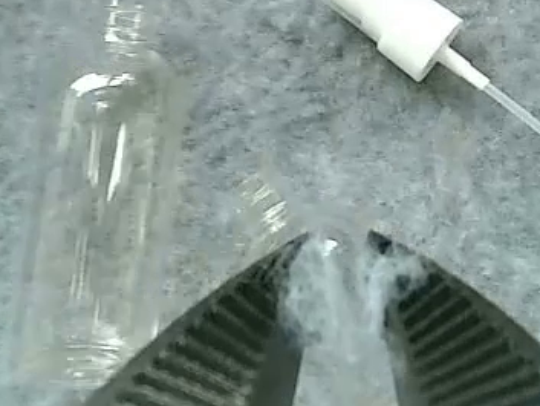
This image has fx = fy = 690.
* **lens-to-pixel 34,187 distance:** 23.6 cm.
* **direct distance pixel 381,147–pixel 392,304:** 11.3 cm.
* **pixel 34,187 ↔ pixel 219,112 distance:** 6.5 cm.
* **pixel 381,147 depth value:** 21.8 cm.
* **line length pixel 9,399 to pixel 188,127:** 10.3 cm.
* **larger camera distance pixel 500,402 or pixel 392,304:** Pixel 392,304.
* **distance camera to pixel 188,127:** 22.8 cm.
